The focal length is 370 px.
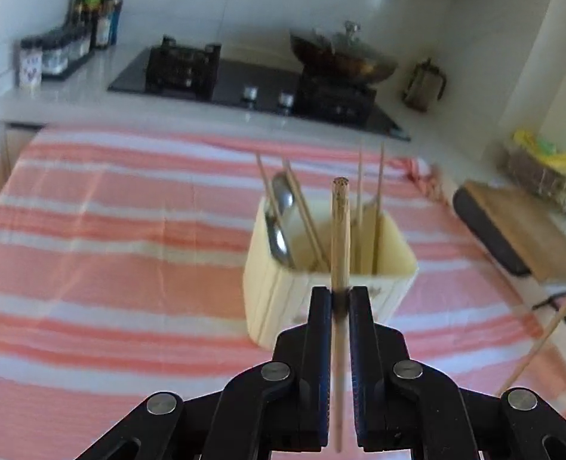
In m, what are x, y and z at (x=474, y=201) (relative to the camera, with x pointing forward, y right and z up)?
(0.680, 0.391, 0.055)

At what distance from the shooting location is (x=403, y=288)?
0.360m

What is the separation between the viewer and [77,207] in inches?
19.03

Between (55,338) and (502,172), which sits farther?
(502,172)

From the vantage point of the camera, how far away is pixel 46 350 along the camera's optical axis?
0.309m

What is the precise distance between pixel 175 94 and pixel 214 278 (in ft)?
1.594

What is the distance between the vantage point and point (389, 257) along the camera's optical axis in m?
0.414

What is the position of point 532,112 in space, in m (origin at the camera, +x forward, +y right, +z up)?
(0.865, 0.728, 0.344)

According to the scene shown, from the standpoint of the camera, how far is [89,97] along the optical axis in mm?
656

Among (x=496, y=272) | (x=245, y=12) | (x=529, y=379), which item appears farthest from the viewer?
(x=245, y=12)

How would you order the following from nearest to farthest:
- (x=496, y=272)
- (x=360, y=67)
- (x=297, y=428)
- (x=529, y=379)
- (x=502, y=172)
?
(x=297, y=428), (x=529, y=379), (x=496, y=272), (x=360, y=67), (x=502, y=172)

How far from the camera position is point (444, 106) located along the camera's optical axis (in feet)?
3.659

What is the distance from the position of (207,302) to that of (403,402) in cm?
37.4

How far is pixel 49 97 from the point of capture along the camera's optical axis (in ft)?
2.031

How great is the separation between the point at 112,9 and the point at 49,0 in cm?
26.5

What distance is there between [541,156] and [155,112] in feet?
3.095

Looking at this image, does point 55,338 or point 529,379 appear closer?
point 55,338

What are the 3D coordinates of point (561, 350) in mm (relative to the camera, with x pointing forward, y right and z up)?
(439, 430, -205)

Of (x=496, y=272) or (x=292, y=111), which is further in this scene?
(x=292, y=111)

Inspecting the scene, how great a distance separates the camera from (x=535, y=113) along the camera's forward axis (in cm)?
87.0

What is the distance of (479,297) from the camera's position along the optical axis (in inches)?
20.80

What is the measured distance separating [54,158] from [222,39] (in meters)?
0.765

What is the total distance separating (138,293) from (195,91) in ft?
1.823
